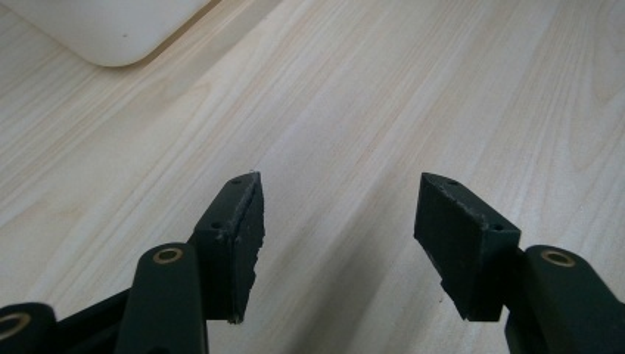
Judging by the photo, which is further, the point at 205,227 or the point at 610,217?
the point at 610,217

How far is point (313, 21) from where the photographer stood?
6.98 inches

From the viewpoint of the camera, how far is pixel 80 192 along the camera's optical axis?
139 mm

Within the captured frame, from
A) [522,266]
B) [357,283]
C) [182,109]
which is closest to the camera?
[522,266]

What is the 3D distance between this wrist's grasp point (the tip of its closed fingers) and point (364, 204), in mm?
26

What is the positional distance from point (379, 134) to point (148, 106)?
11.3 centimetres

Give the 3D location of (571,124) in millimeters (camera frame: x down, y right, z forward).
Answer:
(-24, 122, 149)

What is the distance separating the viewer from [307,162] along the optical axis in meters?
0.143

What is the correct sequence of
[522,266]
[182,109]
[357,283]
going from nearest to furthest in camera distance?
[522,266], [357,283], [182,109]

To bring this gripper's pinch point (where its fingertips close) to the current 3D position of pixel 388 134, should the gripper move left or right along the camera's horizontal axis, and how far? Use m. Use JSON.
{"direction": "right", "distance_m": 0.025}

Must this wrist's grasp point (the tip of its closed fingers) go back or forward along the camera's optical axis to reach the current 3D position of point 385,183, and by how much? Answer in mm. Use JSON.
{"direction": "forward", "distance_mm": 26}

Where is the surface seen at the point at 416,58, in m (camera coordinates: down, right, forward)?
(-0.062, 0.055, 0.166)

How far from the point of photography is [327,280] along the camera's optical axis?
0.123m

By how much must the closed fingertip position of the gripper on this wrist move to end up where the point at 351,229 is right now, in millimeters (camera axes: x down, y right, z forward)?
(15, 6, 18)

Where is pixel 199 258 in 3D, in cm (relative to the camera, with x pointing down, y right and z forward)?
(1.8, -2.4, 6.9)

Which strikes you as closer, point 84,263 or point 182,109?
point 84,263

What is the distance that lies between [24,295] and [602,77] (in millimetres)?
277

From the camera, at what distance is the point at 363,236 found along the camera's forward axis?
5.10 inches

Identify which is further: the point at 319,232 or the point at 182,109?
the point at 182,109

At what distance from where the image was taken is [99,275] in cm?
12.5

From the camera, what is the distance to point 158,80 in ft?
0.533

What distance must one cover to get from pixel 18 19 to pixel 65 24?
7.0 centimetres

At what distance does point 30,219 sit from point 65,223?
16 mm

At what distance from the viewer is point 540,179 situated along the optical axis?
138 millimetres

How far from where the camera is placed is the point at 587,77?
0.159m

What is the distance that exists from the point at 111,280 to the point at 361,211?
10.3 centimetres

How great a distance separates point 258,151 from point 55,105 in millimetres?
107
